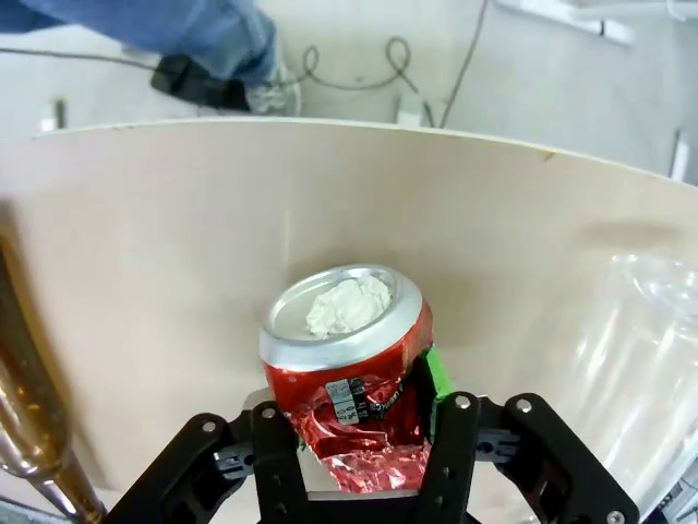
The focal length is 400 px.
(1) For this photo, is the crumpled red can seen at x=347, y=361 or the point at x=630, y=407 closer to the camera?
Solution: the crumpled red can seen at x=347, y=361
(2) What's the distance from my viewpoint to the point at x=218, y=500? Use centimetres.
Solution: 10.1 centimetres
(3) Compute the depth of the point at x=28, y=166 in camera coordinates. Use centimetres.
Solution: 11.0 centimetres
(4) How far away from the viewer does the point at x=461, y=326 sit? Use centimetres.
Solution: 15.6 centimetres
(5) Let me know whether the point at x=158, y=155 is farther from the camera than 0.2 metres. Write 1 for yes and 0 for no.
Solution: 0
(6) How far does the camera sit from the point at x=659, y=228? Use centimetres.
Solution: 14.5 centimetres
